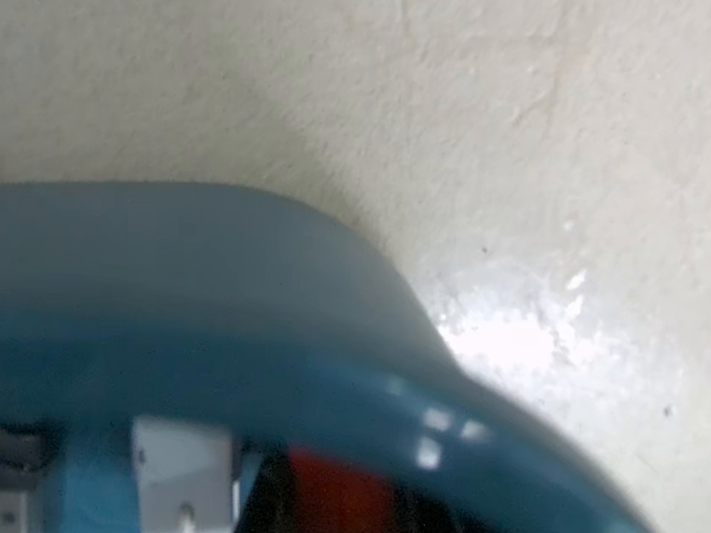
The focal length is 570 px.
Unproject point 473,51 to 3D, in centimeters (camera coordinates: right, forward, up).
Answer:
(1.9, 8.7, 3.2)

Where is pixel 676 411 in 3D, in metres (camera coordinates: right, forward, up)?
(0.062, 0.119, -0.025)

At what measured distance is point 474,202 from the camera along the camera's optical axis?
3.82 inches

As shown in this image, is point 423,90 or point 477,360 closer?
point 423,90

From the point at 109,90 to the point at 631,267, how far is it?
0.093 metres

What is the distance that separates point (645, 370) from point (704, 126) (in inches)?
1.74

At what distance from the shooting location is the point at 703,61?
0.301ft

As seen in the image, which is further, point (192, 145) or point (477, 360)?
point (477, 360)

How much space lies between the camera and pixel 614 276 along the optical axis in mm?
106

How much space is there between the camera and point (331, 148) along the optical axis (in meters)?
0.091

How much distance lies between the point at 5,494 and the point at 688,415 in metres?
0.123

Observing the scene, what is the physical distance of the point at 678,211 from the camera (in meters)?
0.102

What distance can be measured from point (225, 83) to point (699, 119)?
80mm

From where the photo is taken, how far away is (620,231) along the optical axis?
10.2 centimetres

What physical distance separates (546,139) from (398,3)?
0.033 m

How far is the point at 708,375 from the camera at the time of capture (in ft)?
0.381

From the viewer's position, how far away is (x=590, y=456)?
12.1 cm

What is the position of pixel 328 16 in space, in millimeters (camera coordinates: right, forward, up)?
(-4, 83, 36)

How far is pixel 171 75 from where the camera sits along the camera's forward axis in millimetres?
84
